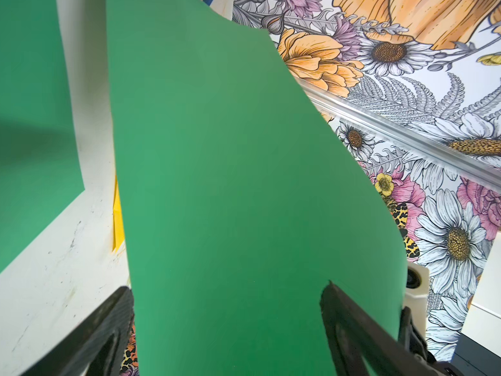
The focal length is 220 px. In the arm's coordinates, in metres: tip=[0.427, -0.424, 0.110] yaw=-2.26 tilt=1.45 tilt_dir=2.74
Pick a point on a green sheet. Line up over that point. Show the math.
Green sheet: pixel (4, 171)
Where the gripper would land: (0, 206)
Error right in the picture: about 0.015 m
Error up in the picture: about 0.002 m
Picture right, in the arm's axes = (cos(yaw), sin(yaw)) = (cos(-2.26), sin(-2.26)) = (-0.636, -0.772)
Picture up, in the arm's axes = (-sin(yaw), cos(yaw)) = (0.772, -0.636)
Move = error right * picture right + error up * picture up = 0.015 * (-0.636, -0.772) + 0.002 * (0.772, -0.636) = (-0.008, -0.013) m
New position = tip + move = (0.427, -0.424) + (-0.008, -0.013) = (0.419, -0.437) m
Distance to move = sqrt((-0.008)^2 + (-0.013)^2) = 0.015 m
Lined up to begin with (within 0.02 m)? 0.015 < 0.02, so yes
